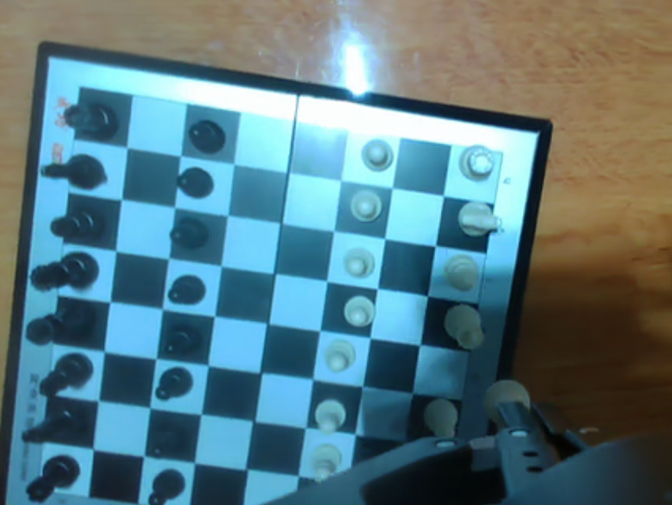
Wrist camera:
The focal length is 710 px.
Query: Which of the spot at pixel (x=427, y=475) or the spot at pixel (x=418, y=246) is the shorter distance from the camera?
Result: spot at pixel (x=427, y=475)
Query: Quick one: depth of the spot at pixel (x=600, y=322)? (Unit: inches) Digits only.
Result: 12.7
Query: More than 30 inches between the camera and the spot at pixel (x=642, y=113)? Write 1 for yes and 0 for no.
Result: 0
Query: is the spot at pixel (x=426, y=333) further away than 6 inches from cam
Write 1 for yes and 0 for no.
Result: 1
Query: Give me the range from the camera to the spot at pixel (x=114, y=113). (Unit: inches) Digits only.
Result: 12.4
Query: Need depth of the spot at pixel (x=271, y=239) from the camera. (Unit: inches) Digits only.
Result: 12.4
